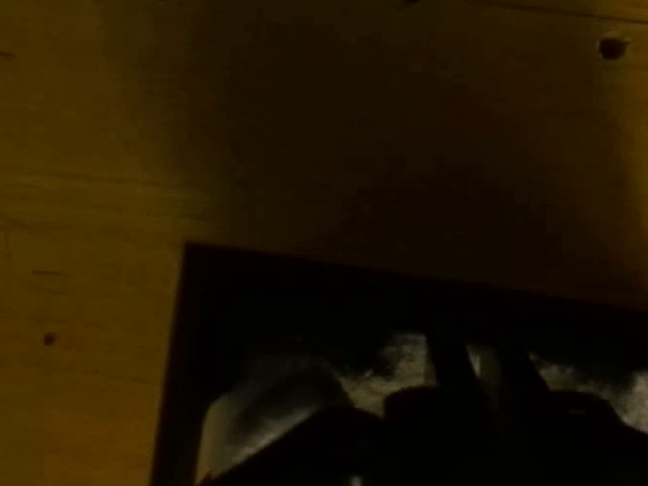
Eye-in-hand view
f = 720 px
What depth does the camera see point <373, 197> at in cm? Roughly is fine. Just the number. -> 25
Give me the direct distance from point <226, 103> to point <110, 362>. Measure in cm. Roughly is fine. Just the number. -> 10
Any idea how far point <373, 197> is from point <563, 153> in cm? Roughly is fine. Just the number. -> 7
